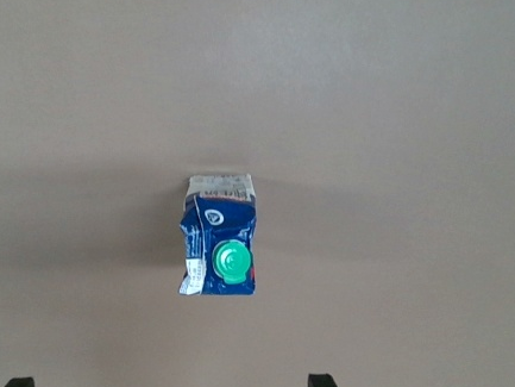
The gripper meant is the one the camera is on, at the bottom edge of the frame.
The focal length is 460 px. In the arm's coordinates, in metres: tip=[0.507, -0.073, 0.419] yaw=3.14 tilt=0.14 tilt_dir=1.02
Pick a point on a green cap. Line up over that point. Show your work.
Green cap: at (232, 260)
Going straight down, the gripper lands at: (207, 219)
Gap right in the image ≈ 0.022 m
Gap up in the image ≈ -0.031 m
Image right, in the arm's axes = (cos(yaw), sin(yaw)) = (cos(3.14), sin(3.14)) = (-1.000, 0.002)
Image up, in the arm's axes = (-sin(yaw), cos(yaw)) = (-0.002, -1.000)
Move = gap right × image right + gap up × image up = 0.022 × (-1.000, 0.002) + (-0.031) × (-0.002, -1.000) = (-0.022, 0.031) m
New position = tip + move = (0.507, -0.073) + (-0.022, 0.031) = (0.485, -0.042) m
Distance to move = √((-0.022)² + 0.031²) = 0.038 m
Lined up to begin with (within 0.02 m)? 0.038 ≥ 0.02, so no
